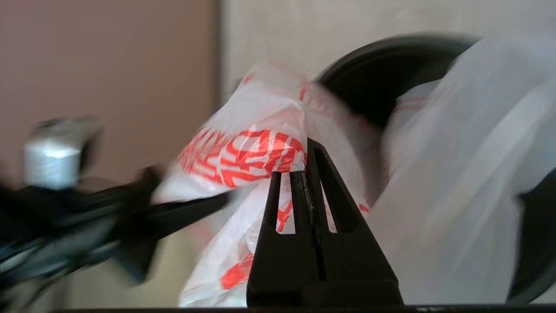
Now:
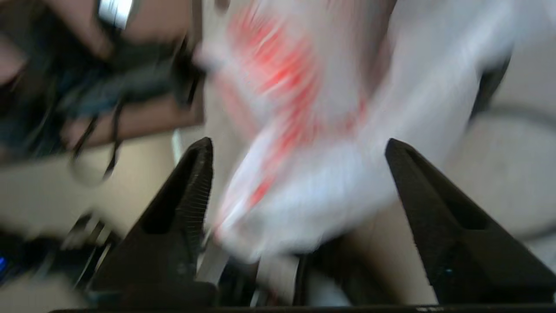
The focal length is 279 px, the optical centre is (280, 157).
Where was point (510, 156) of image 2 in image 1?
out of view
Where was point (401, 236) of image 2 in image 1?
out of view
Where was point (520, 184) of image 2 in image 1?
out of view
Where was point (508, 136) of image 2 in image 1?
out of view
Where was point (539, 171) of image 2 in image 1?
out of view
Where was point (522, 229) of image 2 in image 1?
out of view
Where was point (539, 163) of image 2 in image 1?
out of view
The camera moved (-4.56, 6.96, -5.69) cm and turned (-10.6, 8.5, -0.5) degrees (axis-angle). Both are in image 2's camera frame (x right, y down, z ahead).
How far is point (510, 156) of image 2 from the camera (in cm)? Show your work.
In image 1: out of view, so can't triangulate
Depth ≈ 45.1 cm
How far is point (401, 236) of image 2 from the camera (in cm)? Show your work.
In image 1: out of view, so can't triangulate
Depth ≈ 60.0 cm
